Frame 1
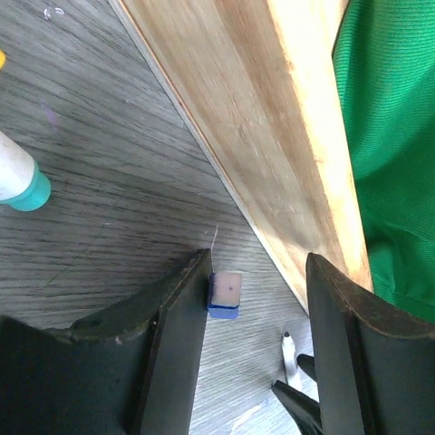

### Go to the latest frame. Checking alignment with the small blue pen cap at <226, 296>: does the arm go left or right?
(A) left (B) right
A

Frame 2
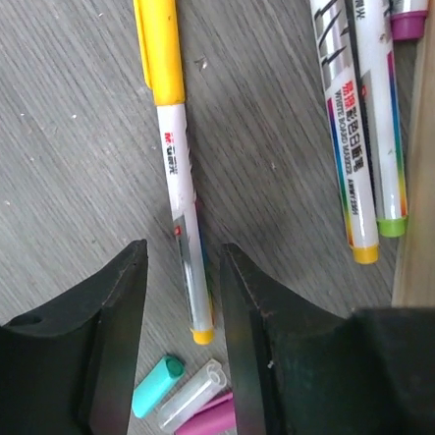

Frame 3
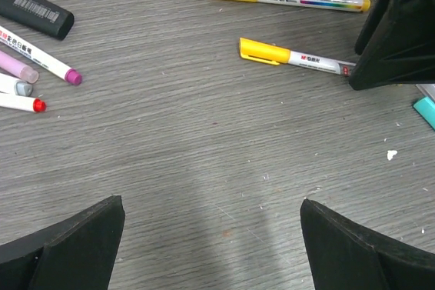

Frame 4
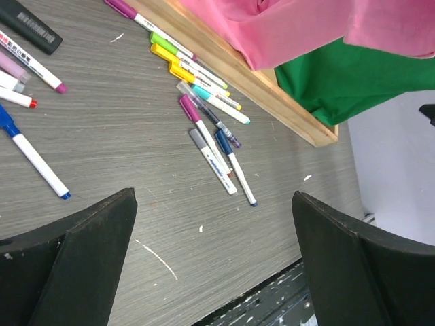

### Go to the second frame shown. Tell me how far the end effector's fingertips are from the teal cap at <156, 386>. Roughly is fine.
3 inches

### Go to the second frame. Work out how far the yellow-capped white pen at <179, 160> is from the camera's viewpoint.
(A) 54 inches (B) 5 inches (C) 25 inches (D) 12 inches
B

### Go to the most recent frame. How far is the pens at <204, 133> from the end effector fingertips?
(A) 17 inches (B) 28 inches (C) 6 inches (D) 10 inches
D

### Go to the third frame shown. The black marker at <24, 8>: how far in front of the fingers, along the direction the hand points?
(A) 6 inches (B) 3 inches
A

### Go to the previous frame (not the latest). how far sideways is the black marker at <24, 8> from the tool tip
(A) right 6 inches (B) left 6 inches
B

